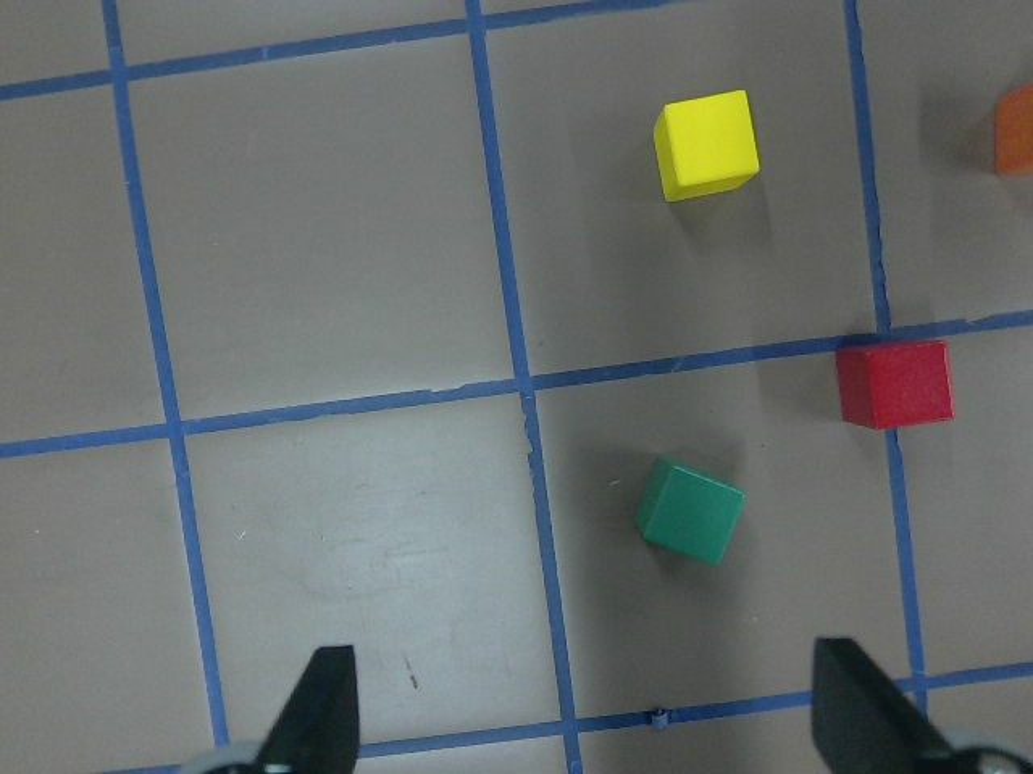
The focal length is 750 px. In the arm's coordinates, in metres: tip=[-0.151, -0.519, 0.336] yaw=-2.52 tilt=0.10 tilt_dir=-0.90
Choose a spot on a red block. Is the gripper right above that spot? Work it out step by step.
Red block: pixel (894, 386)
Going straight down, the gripper lands at: (547, 469)
Error right in the picture ≈ 0.208 m
Error up in the picture ≈ 0.052 m
Picture right, in the arm's axes = (cos(yaw), sin(yaw)) = (cos(-2.52), sin(-2.52)) = (-0.813, -0.582)
Picture up, in the arm's axes = (-sin(yaw), cos(yaw)) = (0.582, -0.813)
Move = error right × picture right + error up × picture up = 0.208 × (-0.813, -0.582) + 0.052 × (0.582, -0.813) = (-0.139, -0.163) m
Goal = tip + move = (-0.151, -0.519) + (-0.139, -0.163) = (-0.290, -0.682) m
Length of the move = √((-0.139)² + (-0.163)²) = 0.214 m
Lined up (within 0.02 m)? 0.214 ≥ 0.02, so no
